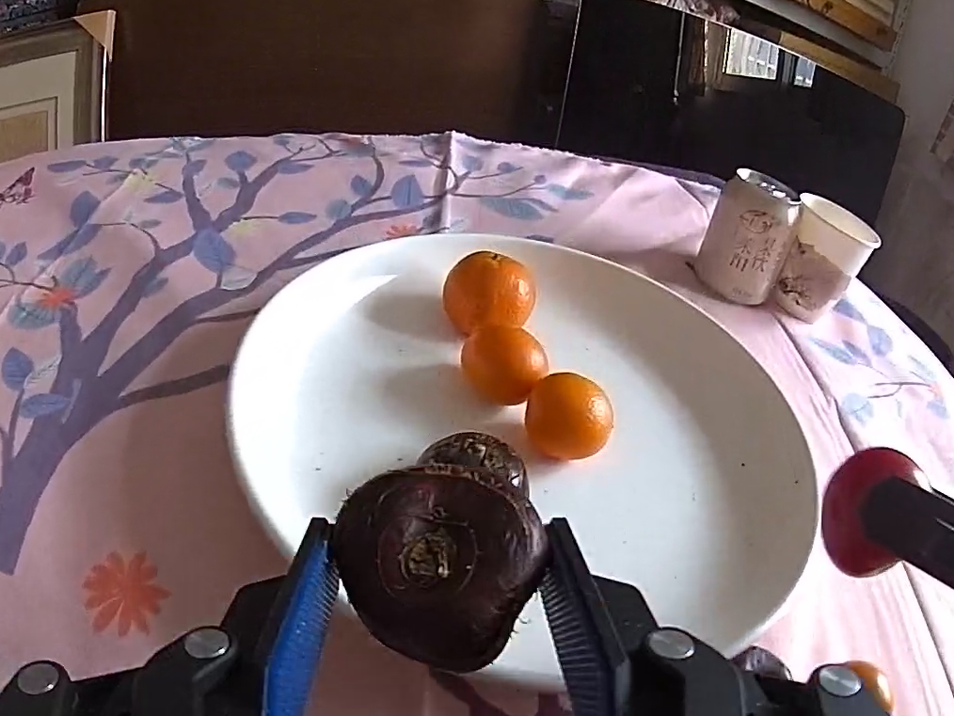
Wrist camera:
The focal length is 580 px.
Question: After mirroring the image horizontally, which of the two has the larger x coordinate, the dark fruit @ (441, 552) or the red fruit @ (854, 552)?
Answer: the dark fruit

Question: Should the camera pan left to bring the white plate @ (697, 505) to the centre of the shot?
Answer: no

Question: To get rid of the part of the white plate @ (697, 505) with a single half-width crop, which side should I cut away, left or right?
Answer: right

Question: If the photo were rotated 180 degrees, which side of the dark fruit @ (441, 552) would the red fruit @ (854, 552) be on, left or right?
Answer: left

